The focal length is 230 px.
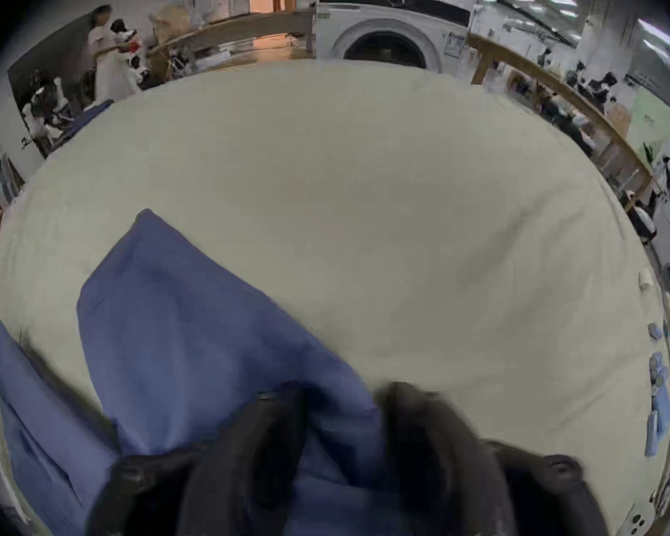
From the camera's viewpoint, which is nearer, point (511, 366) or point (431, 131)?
point (511, 366)

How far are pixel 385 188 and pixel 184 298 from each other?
0.492 feet

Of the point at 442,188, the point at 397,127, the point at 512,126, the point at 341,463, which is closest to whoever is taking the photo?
the point at 341,463

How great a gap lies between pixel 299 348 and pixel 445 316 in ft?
0.27

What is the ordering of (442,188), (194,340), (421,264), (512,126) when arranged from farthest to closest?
1. (512,126)
2. (442,188)
3. (421,264)
4. (194,340)

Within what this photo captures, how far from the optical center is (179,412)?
7.9 centimetres

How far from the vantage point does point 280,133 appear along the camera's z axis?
0.21 meters

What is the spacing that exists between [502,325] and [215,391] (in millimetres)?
161

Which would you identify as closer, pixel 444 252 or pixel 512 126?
pixel 444 252

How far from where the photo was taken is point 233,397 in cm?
8.7

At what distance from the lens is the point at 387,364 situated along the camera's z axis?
10.7cm

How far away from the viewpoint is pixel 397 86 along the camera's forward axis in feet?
1.00

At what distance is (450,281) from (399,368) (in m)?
0.06

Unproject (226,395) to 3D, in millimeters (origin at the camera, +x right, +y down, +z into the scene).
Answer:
(-49, 56, 87)

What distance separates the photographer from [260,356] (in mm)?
97

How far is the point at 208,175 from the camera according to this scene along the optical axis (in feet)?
0.57

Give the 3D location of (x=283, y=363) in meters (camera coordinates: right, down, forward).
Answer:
(-0.023, 0.041, 0.095)

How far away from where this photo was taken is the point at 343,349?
0.361ft

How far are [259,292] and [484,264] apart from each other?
141mm

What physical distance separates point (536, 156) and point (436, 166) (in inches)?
8.83

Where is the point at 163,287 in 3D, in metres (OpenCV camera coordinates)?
(-0.092, 0.009, 0.104)

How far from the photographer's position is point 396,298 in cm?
12.4

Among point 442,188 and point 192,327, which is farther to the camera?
point 442,188
